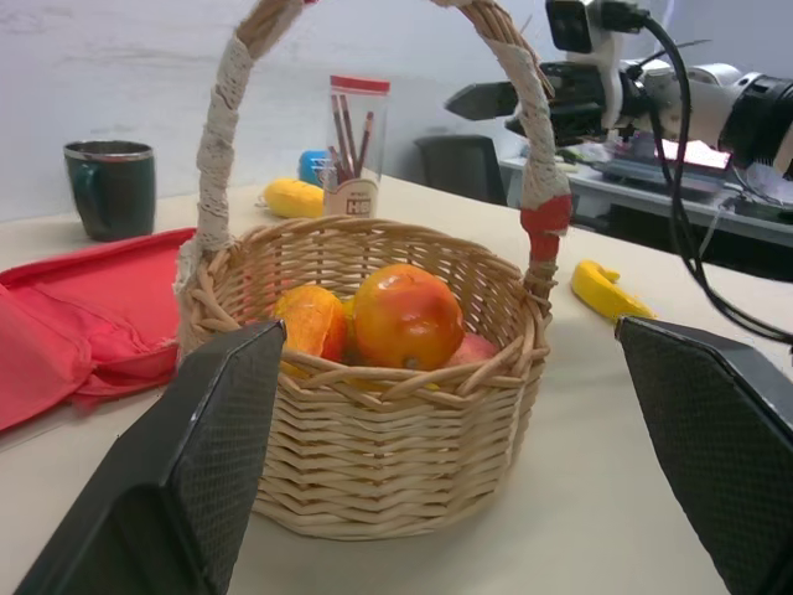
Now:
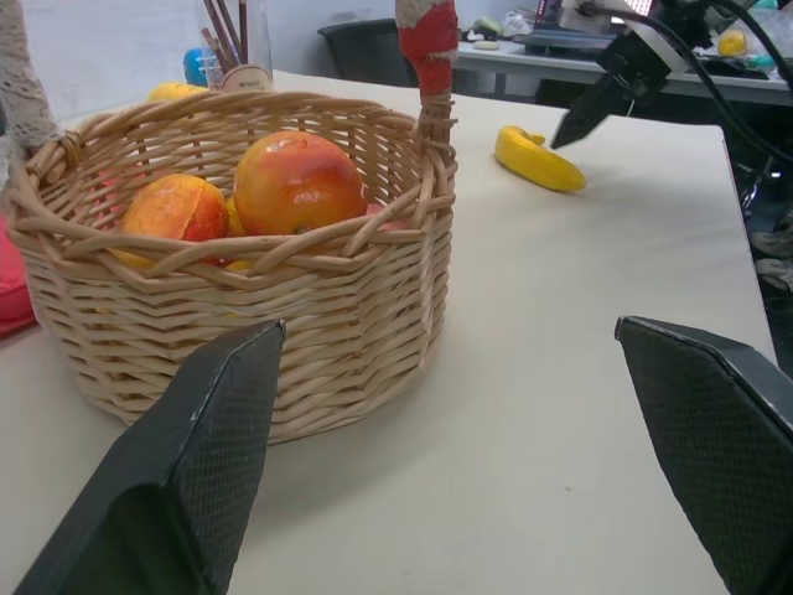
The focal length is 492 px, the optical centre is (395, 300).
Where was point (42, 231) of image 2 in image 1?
[220, 330]
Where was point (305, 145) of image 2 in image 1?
[426, 282]
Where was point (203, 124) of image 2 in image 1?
[330, 239]
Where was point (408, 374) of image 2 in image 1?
[484, 497]
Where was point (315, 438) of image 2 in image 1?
[391, 542]
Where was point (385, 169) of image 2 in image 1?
[480, 300]
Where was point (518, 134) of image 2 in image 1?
[594, 270]
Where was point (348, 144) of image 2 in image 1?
[449, 272]
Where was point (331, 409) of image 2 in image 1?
[415, 519]
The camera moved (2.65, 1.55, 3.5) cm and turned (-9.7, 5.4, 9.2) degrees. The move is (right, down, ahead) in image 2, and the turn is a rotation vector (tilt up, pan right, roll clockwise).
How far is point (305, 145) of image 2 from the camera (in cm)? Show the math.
In image 1: (426, 282)
Lens distortion: small
With the camera's turn undone = (426, 282) rotated by (9.7, -5.4, -9.2) degrees = (370, 197)
Parallax in x = 370 − 305 = 65 px
Pixels from centre = 370 − 395 = -25 px
Depth = (focal length × move right − pixels from centre × move ahead) ÷ parallax = (492 × 2.65 − (-25) × 3.5) ÷ 65 = (1303.8 − (-87.5)) ÷ 65 = 1391.3 ÷ 65 = 21.4 cm
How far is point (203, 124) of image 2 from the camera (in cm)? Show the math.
In image 1: (330, 239)
Lens distortion: small
With the camera's turn undone = (330, 239) rotated by (9.7, -5.4, -9.2) degrees = (263, 166)
Parallax in x = 263 − 203 = 60 px
Pixels from centre = 263 − 395 = -132 px
Depth = (focal length × move right − pixels from centre × move ahead) ÷ parallax = (492 × 2.65 − (-132) × 3.5) ÷ 60 = (1303.8 − (-462)) ÷ 60 = 1765.8 ÷ 60 = 29.4 cm
